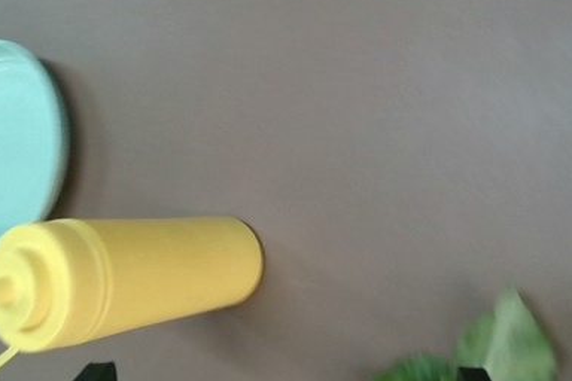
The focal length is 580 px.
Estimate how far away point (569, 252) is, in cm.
31.9
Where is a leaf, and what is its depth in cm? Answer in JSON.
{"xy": [507, 343], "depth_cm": 30.5}
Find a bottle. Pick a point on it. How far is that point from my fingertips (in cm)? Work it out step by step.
Where the fingertips would meet: at (291, 380), depth ≈ 16.4 cm
Bottle: at (63, 283), depth ≈ 25.9 cm
Forward = object depth − fingertip depth = 25.9 − 16.4 = 9.5 cm
Right of the fingertips ≈ -10.9 cm
Down from the fingertips ≈ -0.9 cm
Straight-line distance = √(forward² + right² + down²) = √(9.5² + (-10.9)² + (-0.9)²) = 14.5 cm
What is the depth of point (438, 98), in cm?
35.6
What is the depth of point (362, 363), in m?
0.368
